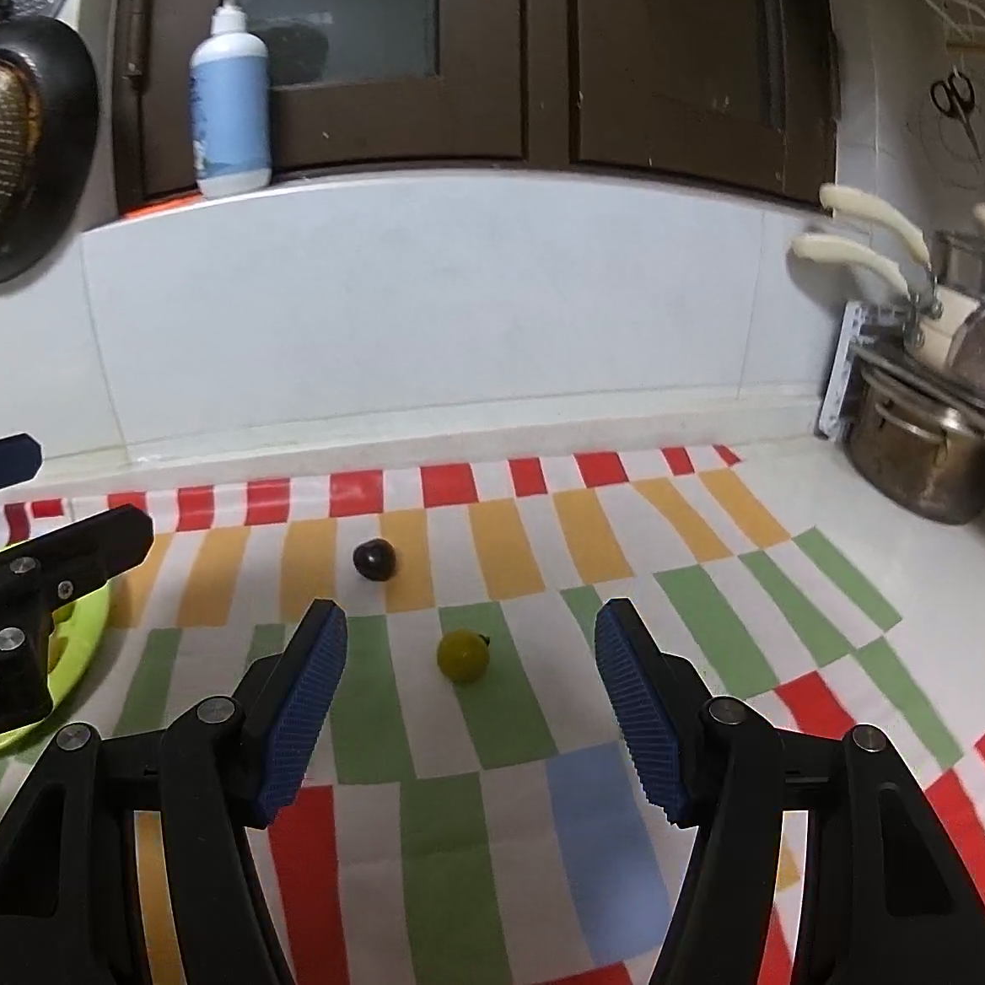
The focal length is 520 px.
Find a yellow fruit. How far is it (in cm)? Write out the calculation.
Position in the image: (464, 654)
Edge pixels: (436, 657), (490, 657)
Apparent size = 490 - 436 = 54 px
Real size ≈ 2.8 cm
Distance from the camera = focal length × real size / apparent size = 520 × 2.8 / 54 = 27.0 cm
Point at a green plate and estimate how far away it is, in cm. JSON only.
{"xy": [80, 639], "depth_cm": 25.0}
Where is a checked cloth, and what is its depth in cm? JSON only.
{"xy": [717, 631], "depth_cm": 28.7}
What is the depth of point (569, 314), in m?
0.41
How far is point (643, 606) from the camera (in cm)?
31.0
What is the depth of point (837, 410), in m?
0.48
